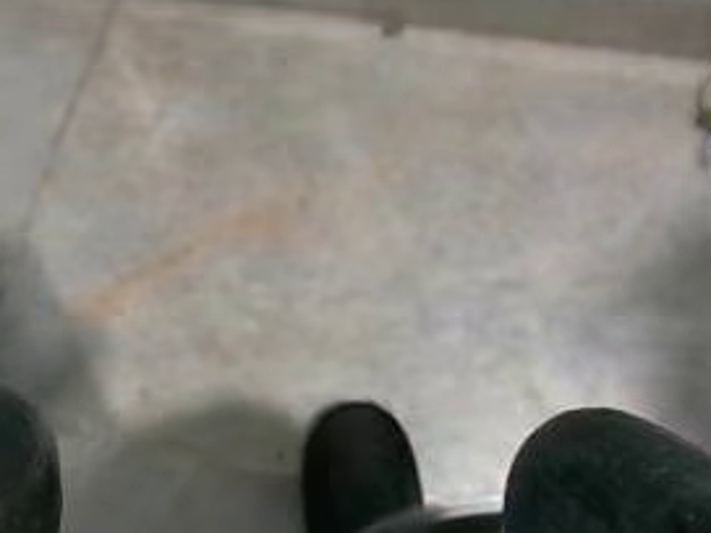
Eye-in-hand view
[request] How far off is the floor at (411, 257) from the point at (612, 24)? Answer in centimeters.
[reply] 17.9 cm
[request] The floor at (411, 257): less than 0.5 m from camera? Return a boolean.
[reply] False
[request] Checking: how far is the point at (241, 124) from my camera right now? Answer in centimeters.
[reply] 68.0 cm
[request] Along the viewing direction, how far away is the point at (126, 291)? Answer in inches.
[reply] 26.1 in
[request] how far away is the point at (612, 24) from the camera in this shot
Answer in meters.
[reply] 0.668 m
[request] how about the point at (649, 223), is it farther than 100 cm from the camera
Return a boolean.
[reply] False
